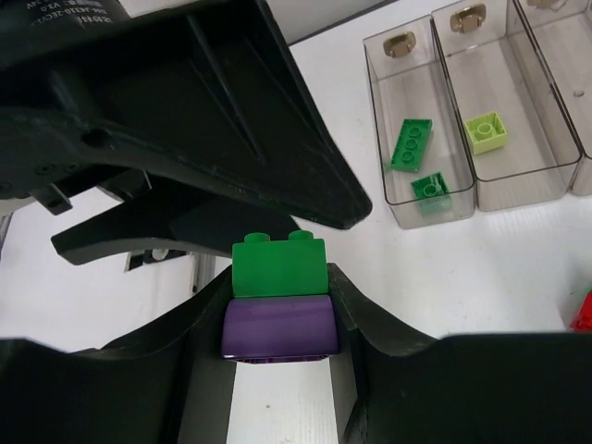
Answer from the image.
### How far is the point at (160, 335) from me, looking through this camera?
79 millimetres

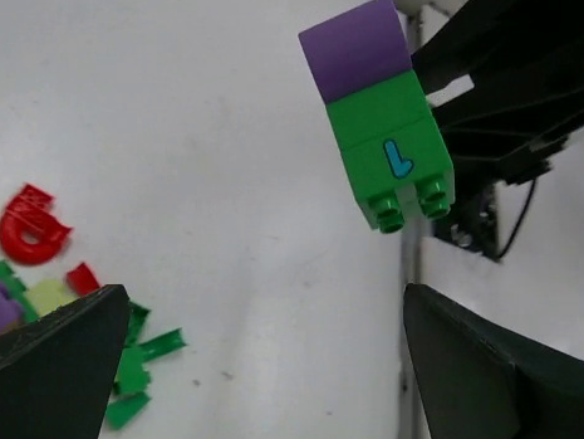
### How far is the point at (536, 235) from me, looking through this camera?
696 millimetres

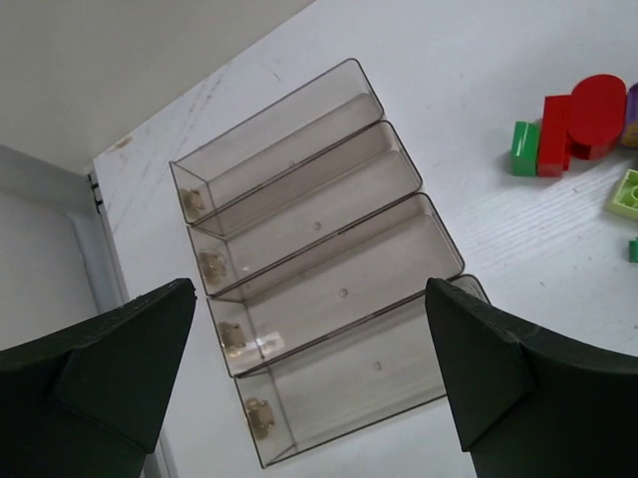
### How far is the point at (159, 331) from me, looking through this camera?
122 millimetres

